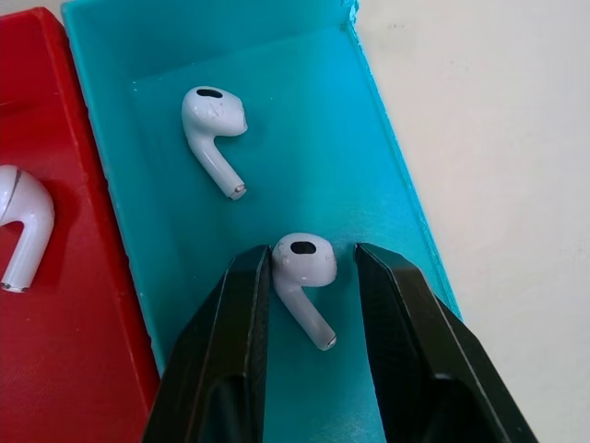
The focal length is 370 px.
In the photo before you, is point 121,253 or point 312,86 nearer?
point 121,253

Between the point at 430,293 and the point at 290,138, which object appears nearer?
the point at 430,293

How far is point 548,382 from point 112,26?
160 mm

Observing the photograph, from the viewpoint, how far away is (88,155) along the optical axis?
0.086 m

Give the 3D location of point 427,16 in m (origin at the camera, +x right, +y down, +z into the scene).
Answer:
(0.048, -0.071, 0.126)

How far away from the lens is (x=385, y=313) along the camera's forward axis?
0.236ft

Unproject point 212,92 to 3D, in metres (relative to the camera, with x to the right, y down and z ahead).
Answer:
(-0.022, -0.036, 0.102)

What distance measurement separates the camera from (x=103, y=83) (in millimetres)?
93

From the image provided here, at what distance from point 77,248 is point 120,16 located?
6.7 cm

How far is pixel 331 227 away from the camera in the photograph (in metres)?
0.109

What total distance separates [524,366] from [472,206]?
0.051 m

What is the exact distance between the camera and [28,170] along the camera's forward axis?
0.360 feet

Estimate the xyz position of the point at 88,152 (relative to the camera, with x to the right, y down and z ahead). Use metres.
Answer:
(-0.048, -0.016, 0.086)

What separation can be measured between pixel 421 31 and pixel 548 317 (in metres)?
0.102

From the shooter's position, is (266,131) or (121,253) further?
(266,131)

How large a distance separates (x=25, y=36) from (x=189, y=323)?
86 mm

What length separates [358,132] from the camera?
0.115 meters

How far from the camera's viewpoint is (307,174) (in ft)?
0.367

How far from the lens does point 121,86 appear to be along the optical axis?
0.100 metres

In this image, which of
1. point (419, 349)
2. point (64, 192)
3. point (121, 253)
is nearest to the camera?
point (419, 349)

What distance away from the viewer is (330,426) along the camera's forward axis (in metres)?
0.092

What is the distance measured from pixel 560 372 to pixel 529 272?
0.031 metres

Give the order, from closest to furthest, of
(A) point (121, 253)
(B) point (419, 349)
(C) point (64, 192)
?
(B) point (419, 349), (A) point (121, 253), (C) point (64, 192)
